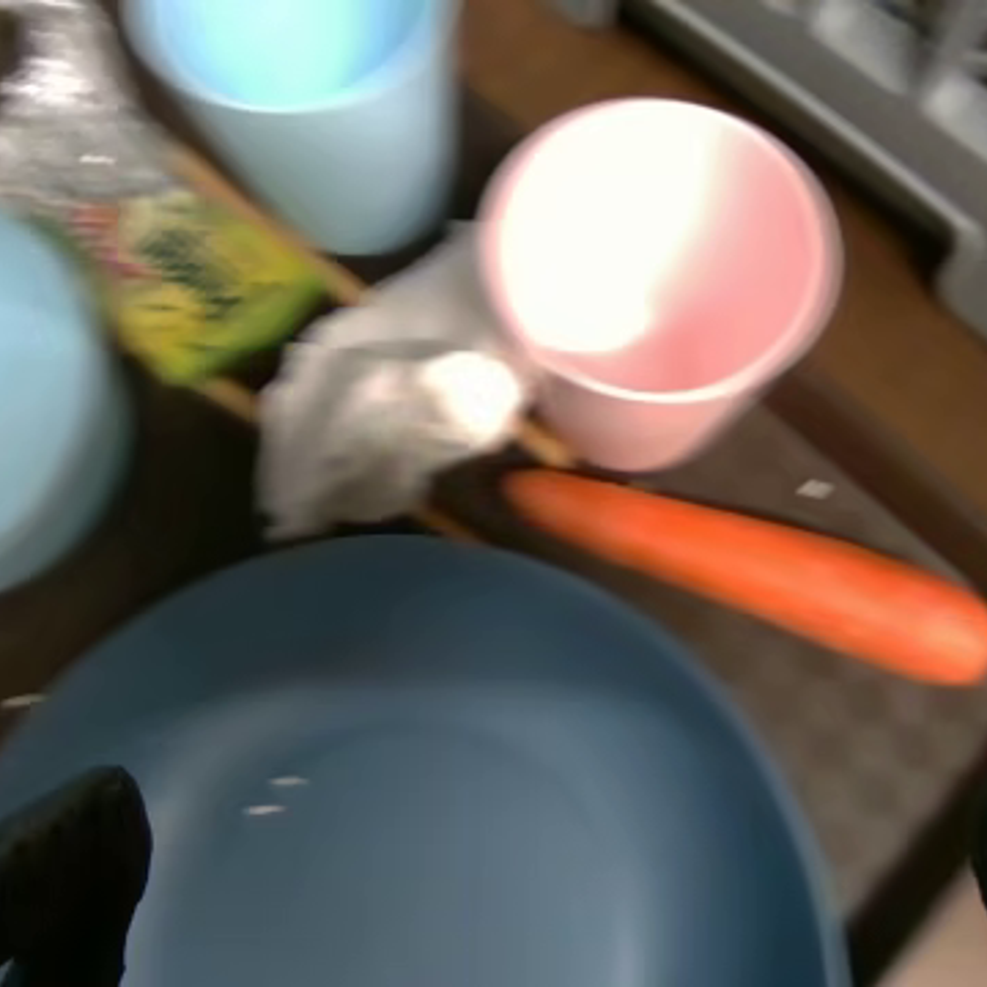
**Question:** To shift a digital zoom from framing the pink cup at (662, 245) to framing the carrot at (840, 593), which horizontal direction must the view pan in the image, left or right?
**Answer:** Right.

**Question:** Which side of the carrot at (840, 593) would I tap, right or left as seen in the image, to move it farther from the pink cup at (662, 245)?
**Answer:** Left.

